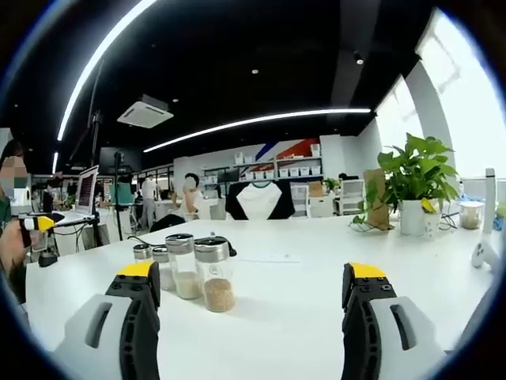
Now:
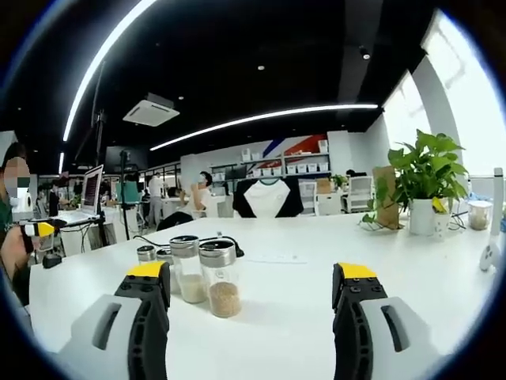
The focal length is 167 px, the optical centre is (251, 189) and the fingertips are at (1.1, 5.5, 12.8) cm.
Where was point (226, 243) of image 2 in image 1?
[220, 241]
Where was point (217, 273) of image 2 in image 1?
[210, 269]
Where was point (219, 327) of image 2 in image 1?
[214, 322]
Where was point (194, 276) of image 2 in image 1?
[189, 273]
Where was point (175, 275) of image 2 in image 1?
[171, 272]
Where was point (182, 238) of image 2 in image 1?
[177, 236]
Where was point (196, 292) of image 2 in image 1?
[191, 288]
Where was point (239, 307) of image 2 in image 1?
[232, 302]
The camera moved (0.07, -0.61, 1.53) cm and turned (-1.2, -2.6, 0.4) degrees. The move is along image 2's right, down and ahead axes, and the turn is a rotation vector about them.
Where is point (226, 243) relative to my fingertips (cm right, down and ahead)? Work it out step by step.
In image 1: (220, 241)
Lens distortion: small
With the camera's turn undone = (220, 241) rotated by (1.2, 2.6, -0.4) degrees = (228, 237)
Disparity in y = 237 - 243 = -6 px, too small to triangulate
Estimated depth ≈ 23.7 cm
Right of the camera ≈ -3.6 cm
Down from the camera ≈ 8.0 cm
Offset = (right, down, depth) - fingertips = (-3.6, 8.0, 23.7) - (1.1, 5.5, 12.8) = (-4.7, 2.5, 10.9) cm
If I closed now, would that point be between the fingertips? no
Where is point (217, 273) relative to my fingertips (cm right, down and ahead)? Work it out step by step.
In image 1: (210, 269)
Lens distortion: small
With the camera's turn undone = (210, 269) rotated by (1.2, 2.6, -0.4) degrees = (219, 264)
Disparity in y = 264 - 273 = -9 px, too small to triangulate
Estimated depth ≈ 21.2 cm
Right of the camera ≈ -4.8 cm
Down from the camera ≈ 11.8 cm
Offset = (right, down, depth) - fingertips = (-4.8, 11.8, 21.2) - (1.1, 5.5, 12.8) = (-5.9, 6.3, 8.4) cm
If I closed now, would that point be between the fingertips? no
